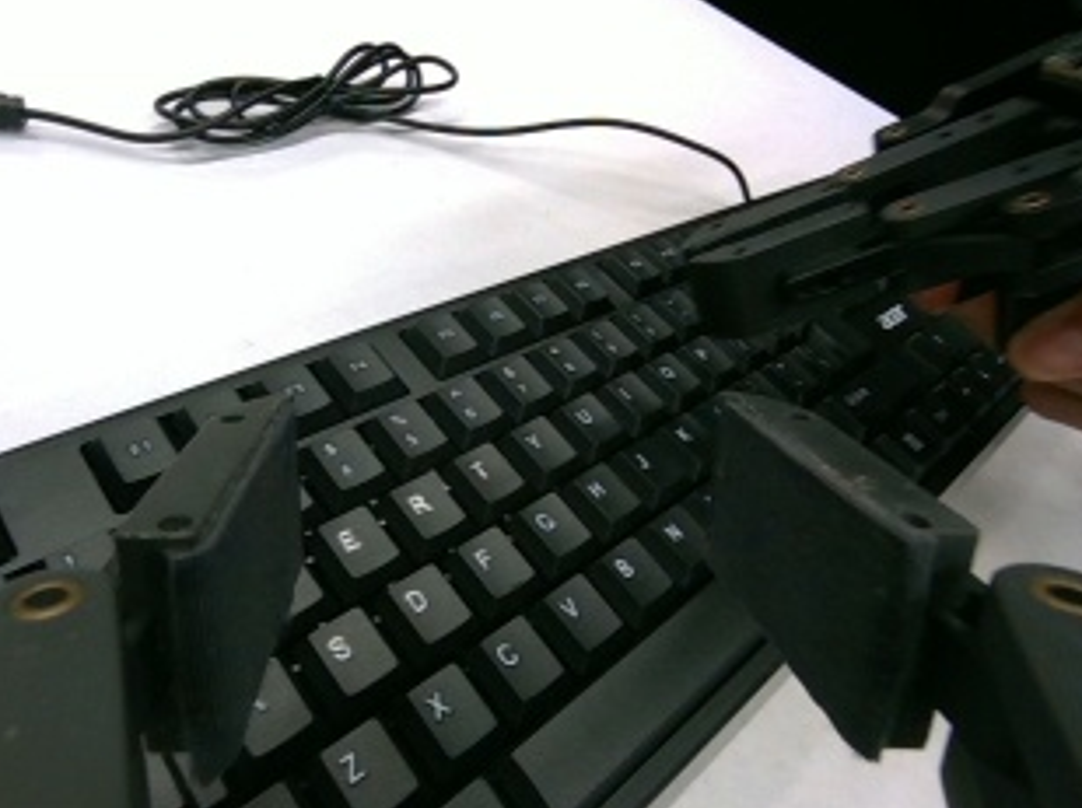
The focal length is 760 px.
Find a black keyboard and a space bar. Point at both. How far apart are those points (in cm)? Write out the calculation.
Black keyboard: at (523, 659), depth ≈ 15.2 cm
Space bar: at (579, 753), depth ≈ 14.4 cm
Offset in the image plane ≈ 1.8 cm
Depth offset = 15.2 − 14.4 = 0.8 cm
Distance = √(offset in the image plane² + depth offset²) = √(1.8² + 0.8²) = 2.0 cm
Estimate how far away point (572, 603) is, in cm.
16.4
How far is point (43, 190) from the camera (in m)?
0.240
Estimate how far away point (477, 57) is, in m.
0.395
